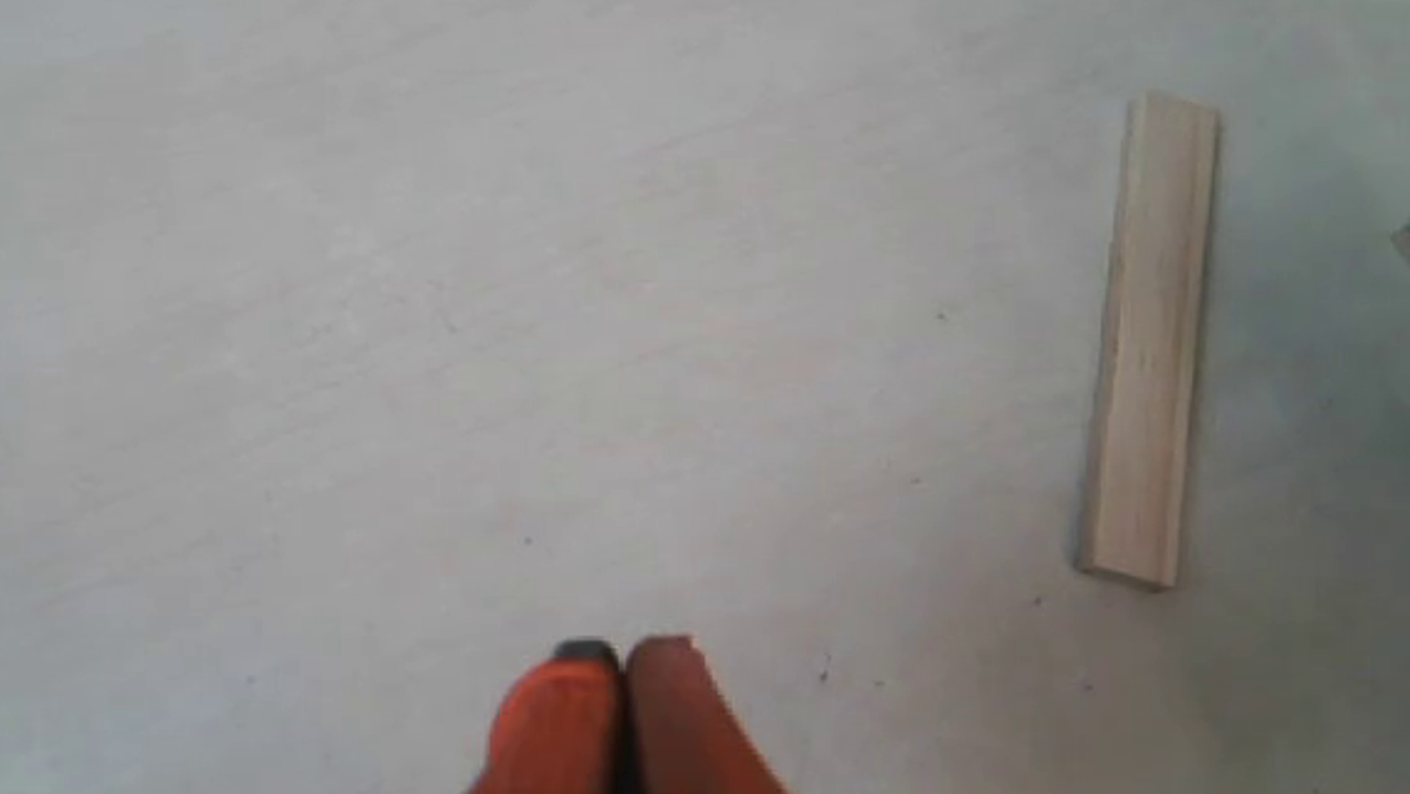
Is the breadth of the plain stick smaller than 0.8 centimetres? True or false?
False

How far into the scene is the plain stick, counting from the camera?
About 24.5 centimetres

